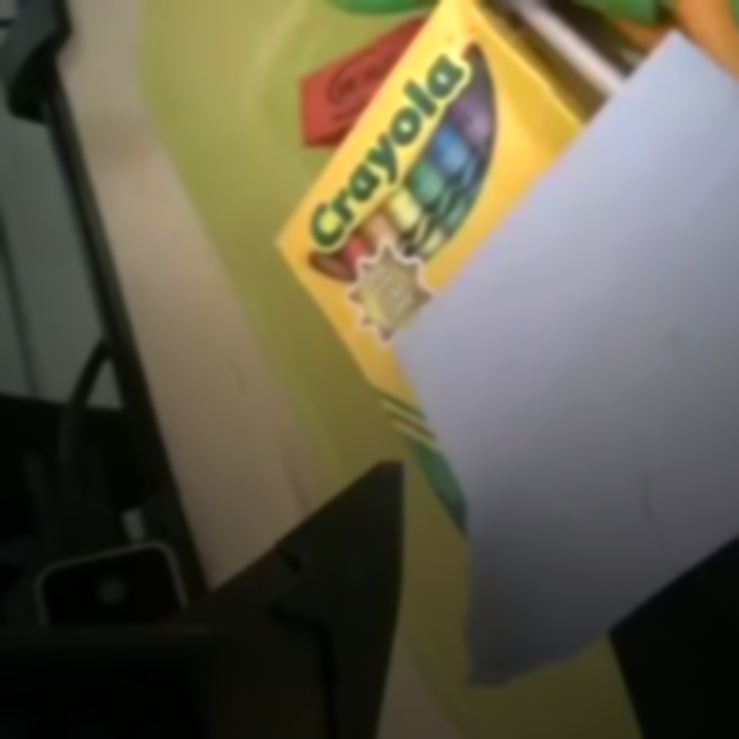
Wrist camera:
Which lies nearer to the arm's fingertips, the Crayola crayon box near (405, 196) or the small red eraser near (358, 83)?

It would be the Crayola crayon box.

